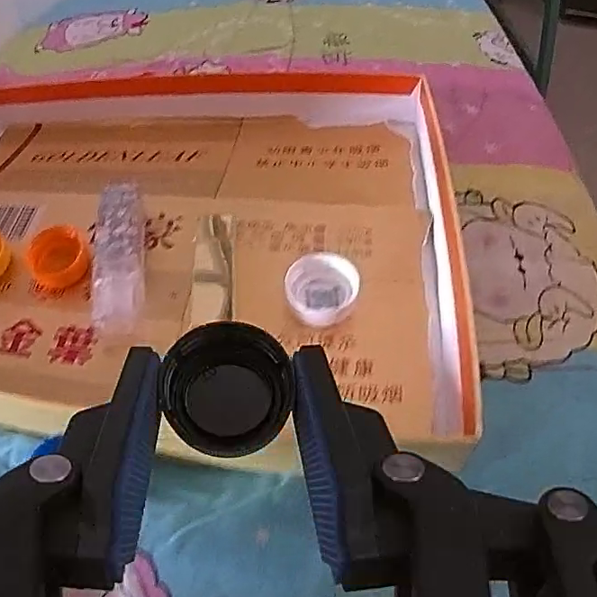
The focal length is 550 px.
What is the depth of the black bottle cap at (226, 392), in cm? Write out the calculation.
True size ≈ 3.0 cm
Edge pixels: (226, 321), (226, 456)
Size in the image = 456 - 321 = 135 px
Depth = focal length · true size / size in the image = 550 · 3.0 / 135 = 12.2 cm
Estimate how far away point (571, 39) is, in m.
1.559
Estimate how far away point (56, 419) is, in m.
0.175
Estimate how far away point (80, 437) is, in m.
0.088
